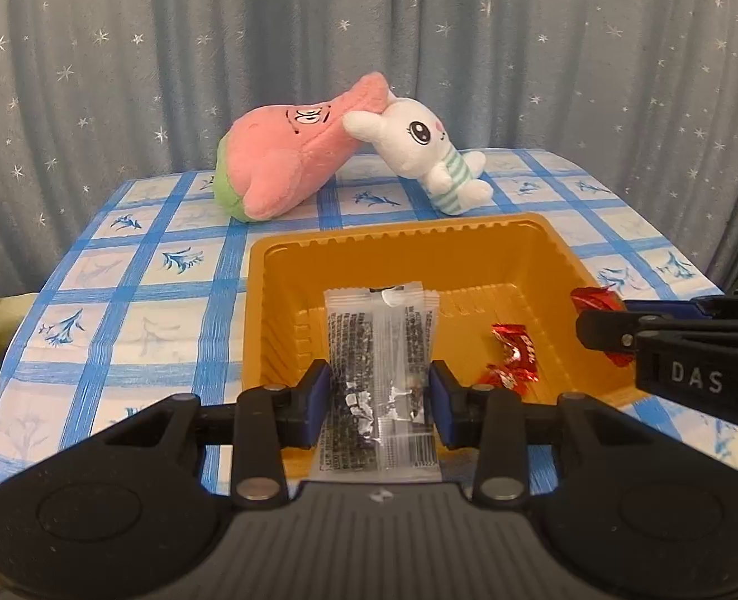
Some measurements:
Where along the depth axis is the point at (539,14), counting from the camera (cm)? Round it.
58 cm.
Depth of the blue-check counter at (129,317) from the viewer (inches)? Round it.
14 in.
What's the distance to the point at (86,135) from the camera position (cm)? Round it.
58 cm.
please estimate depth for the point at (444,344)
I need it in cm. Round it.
34 cm.
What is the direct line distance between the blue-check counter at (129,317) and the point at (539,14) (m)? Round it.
0.79 m.
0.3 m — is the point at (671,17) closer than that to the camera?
No.
